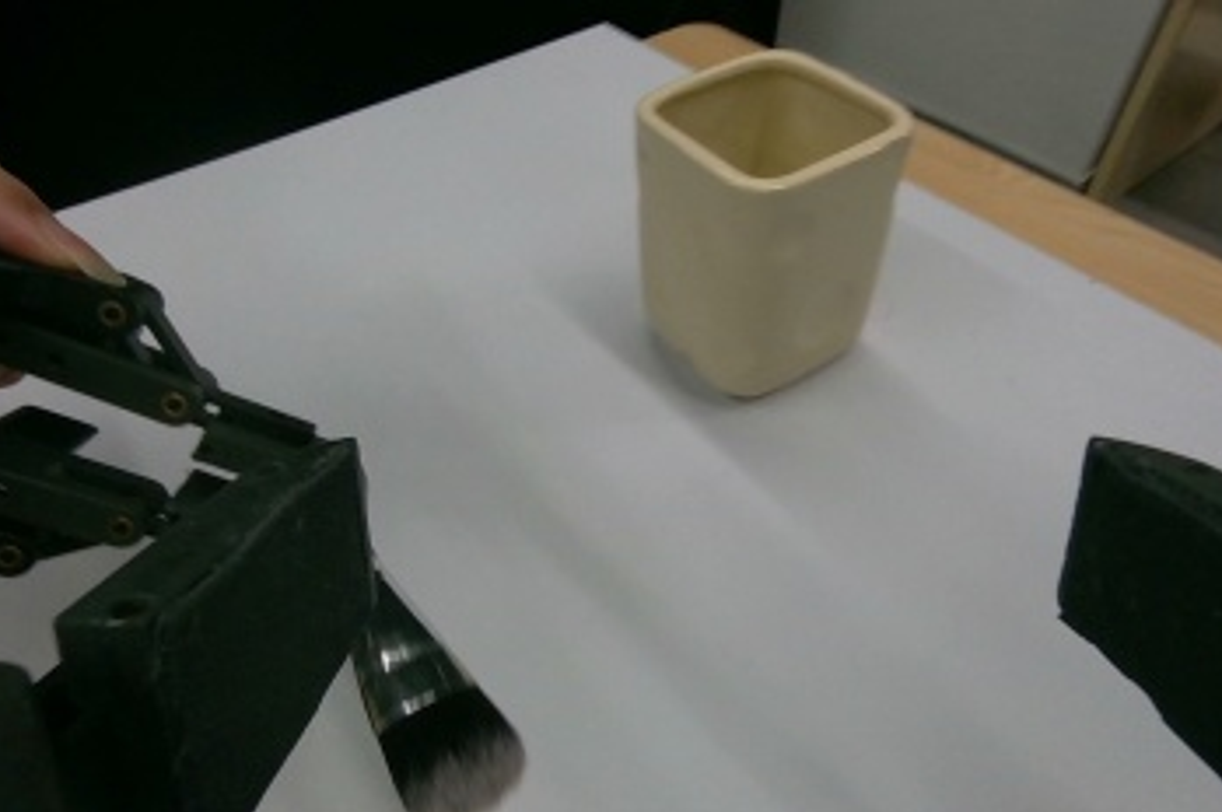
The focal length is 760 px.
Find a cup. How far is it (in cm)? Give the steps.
Position in the image: (772, 141)
Endpoints: (714, 383), (789, 52)
Span in pixels = √((789 − 714)² + (383 − 52)²) = 339 px
Real span ≈ 13.3 cm
Distance from the camera = focal length × real span ÷ span in pixels = 760 × 13.3 ÷ 339 = 29.8 cm
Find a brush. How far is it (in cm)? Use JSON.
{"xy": [446, 736], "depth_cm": 22.2}
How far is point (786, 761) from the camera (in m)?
0.229
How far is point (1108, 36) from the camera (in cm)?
124.9
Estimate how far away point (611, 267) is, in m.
0.388
